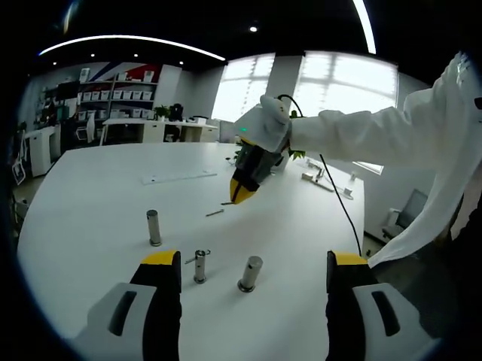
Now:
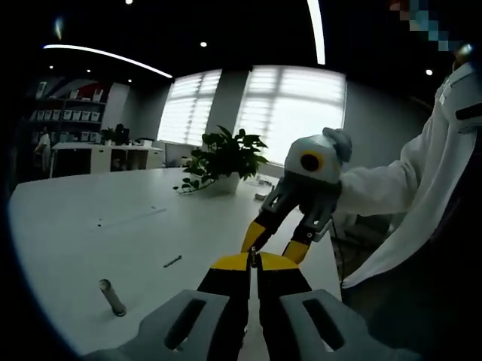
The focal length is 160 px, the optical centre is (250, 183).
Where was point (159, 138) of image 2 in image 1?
[213, 117]
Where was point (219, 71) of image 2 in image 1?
[272, 55]
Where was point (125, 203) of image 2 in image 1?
[179, 166]
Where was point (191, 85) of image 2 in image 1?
[245, 67]
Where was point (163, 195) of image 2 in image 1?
[215, 163]
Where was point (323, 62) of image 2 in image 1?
[374, 52]
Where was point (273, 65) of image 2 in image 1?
[325, 52]
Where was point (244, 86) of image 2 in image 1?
[298, 71]
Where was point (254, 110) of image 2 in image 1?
[308, 94]
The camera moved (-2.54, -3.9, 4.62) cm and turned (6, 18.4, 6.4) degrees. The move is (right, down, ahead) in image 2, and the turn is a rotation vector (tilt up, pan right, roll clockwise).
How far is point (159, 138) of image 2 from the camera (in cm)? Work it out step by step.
In image 1: (213, 117)
Lens distortion: too large to triangulate
Estimated depth ≈ 360.2 cm
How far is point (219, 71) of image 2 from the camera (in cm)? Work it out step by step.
In image 1: (272, 55)
Lens distortion: too large to triangulate
Estimated depth ≈ 281.0 cm
